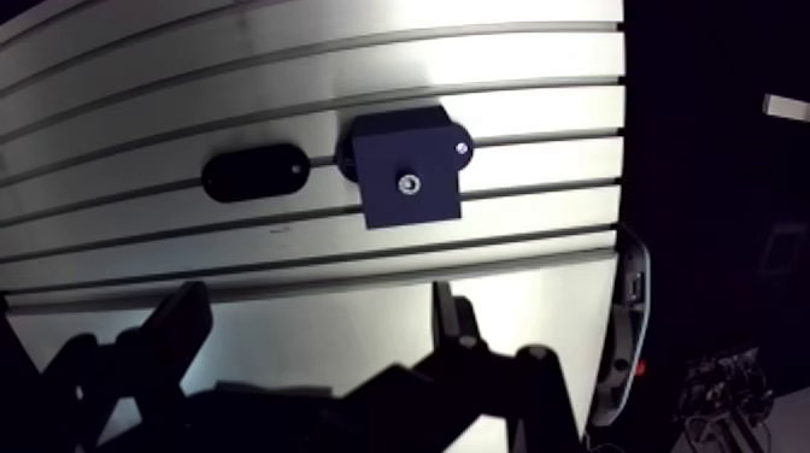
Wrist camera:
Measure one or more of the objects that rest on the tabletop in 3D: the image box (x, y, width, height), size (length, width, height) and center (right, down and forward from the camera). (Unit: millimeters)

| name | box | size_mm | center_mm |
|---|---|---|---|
| black oval plate | [201, 143, 110, 59] | [100, 41, 22] | [-134, -49, 396] |

